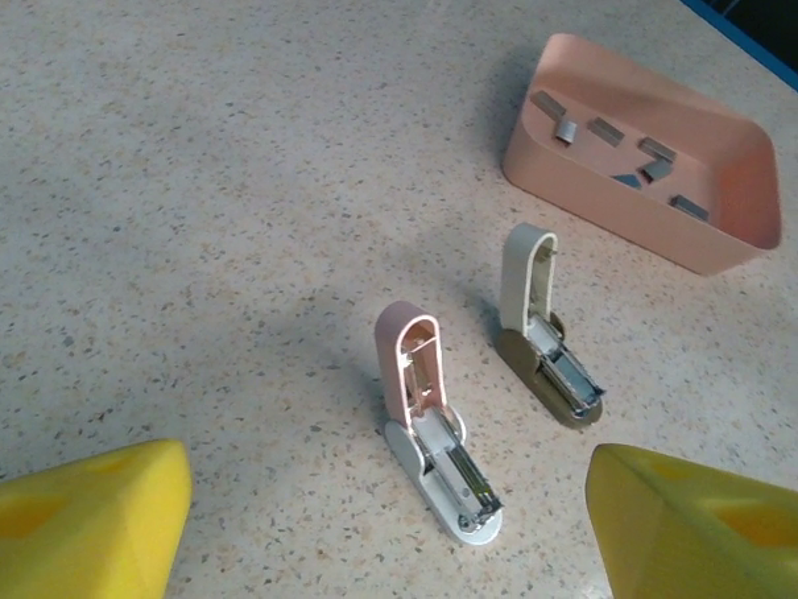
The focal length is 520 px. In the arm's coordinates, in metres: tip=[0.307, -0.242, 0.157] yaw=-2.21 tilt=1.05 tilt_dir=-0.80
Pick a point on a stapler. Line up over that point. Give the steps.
Stapler: at (425, 428)
Where the gripper would land: (299, 540)
Gap right in the picture ≈ 0.049 m
Gap up in the picture ≈ 0.045 m
Picture right, in the arm's axes = (cos(yaw), sin(yaw)) = (cos(-2.21), sin(-2.21)) = (-0.597, -0.803)
Picture up, in the arm's axes = (-sin(yaw), cos(yaw)) = (0.803, -0.597)
Move = gap right × picture right + gap up × picture up = 0.049 × (-0.597, -0.803) + 0.045 × (0.803, -0.597) = (0.007, -0.066) m
Target = tip + move = (0.307, -0.242) + (0.007, -0.066) = (0.314, -0.308) m
Distance to move = √(0.007² + (-0.066)²) = 0.066 m
Lined up before moving (within 0.02 m)? 0.066 ≥ 0.02, so no
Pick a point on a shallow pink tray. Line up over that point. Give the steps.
Shallow pink tray: at (724, 166)
Where the gripper would land: (299, 540)
Gap right in the picture ≈ 0.303 m
Gap up in the picture ≈ 0.266 m
Picture right, in the arm's axes = (cos(yaw), sin(yaw)) = (cos(-2.21), sin(-2.21)) = (-0.597, -0.803)
Picture up, in the arm's axes = (-sin(yaw), cos(yaw)) = (0.803, -0.597)
Move = gap right × picture right + gap up × picture up = 0.303 × (-0.597, -0.803) + 0.266 × (0.803, -0.597) = (0.033, -0.402) m
Target = tip + move = (0.307, -0.242) + (0.033, -0.402) = (0.340, -0.644) m
Distance to move = √(0.033² + (-0.402)²) = 0.403 m
Lined up before moving (within 0.02 m)? 0.403 ≥ 0.02, so no
